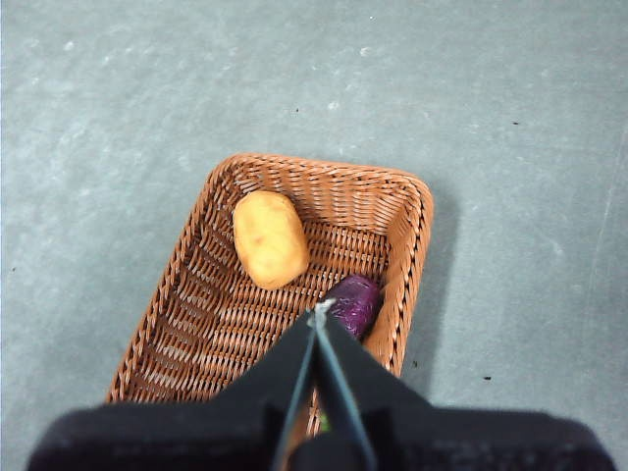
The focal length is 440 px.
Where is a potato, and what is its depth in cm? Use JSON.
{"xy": [270, 238], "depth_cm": 33.9}
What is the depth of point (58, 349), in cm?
40.4
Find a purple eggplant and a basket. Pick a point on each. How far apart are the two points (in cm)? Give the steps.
Purple eggplant: pixel (353, 303), depth ≈ 32.4 cm
Basket: pixel (187, 314), depth ≈ 35.6 cm
Difference across the image ≈ 13.2 cm
Depth difference = 35.6 − 32.4 = 3.2 cm
Distance = √(difference across the image² + depth difference²) = √(13.2² + 3.2²) = 13.6 cm
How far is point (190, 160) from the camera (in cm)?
47.9
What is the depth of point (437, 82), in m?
0.47
